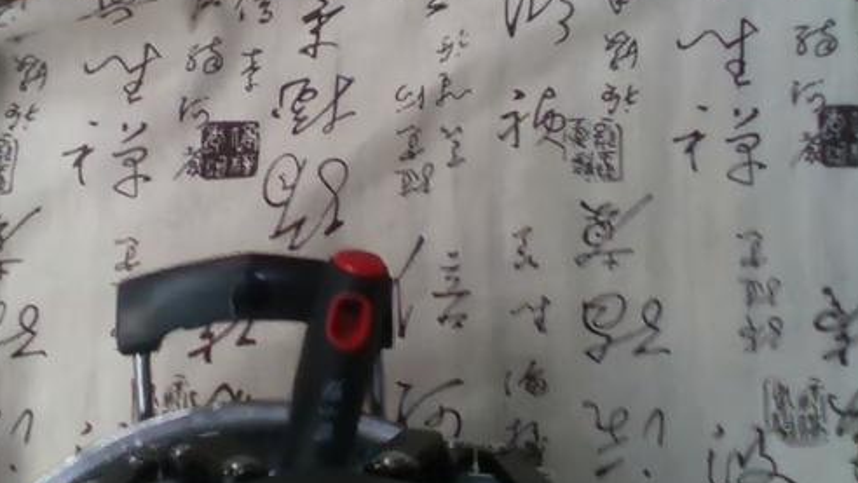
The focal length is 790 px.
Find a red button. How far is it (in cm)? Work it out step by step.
Location: (349, 311)
Endpoints: (348, 293), (348, 353)
Span in the image = 353 - 293 = 60 px
Real span ≈ 2.0 cm
Depth = focal length × real span / span in the image = 790 × 2.0 / 60 = 26.3 cm
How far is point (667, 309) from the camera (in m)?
0.384
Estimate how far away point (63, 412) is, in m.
0.398
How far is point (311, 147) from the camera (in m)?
0.401
